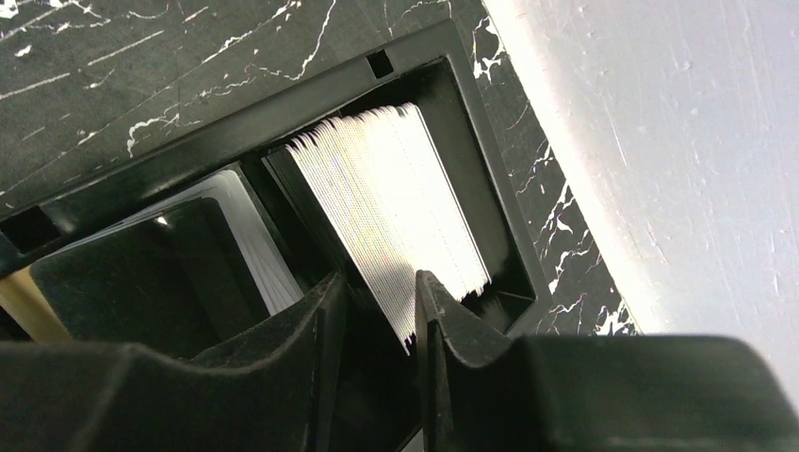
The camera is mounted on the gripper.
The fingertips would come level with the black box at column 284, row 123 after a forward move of 0.036 metres.
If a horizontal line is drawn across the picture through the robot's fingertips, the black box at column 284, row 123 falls above it.
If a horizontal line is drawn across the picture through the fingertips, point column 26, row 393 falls below it.
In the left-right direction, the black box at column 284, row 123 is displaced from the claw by 0.032 metres left.
